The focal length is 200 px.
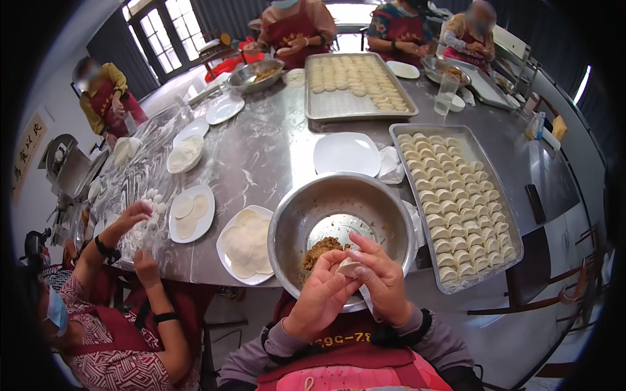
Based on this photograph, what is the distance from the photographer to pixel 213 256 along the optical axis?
1.475 feet

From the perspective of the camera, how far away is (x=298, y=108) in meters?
0.685

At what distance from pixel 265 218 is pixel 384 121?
0.494 m

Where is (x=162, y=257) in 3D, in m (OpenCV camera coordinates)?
(-0.469, 0.171, 0.454)

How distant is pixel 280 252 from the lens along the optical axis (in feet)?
1.262

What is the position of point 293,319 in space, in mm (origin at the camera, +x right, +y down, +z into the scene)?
(-32, 165, 244)

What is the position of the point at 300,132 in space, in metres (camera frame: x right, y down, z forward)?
(-0.050, -0.227, 0.625)

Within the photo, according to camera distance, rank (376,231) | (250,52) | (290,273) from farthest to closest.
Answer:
(250,52)
(376,231)
(290,273)

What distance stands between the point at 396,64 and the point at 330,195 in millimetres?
761

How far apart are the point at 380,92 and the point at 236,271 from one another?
765mm

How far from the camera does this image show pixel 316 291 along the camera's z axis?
238mm

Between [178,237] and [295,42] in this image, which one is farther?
[295,42]

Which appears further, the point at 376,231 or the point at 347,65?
the point at 347,65

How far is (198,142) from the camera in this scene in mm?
576

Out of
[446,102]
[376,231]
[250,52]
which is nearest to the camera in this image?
[376,231]

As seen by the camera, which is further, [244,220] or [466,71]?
[466,71]

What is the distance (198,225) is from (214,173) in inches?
7.10

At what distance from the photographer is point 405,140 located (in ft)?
1.742

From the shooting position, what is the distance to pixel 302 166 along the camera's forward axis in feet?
1.793

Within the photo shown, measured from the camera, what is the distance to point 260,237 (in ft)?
1.458

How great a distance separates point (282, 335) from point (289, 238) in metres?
0.213

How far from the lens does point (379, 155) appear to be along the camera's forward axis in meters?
0.519

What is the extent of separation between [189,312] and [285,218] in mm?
432
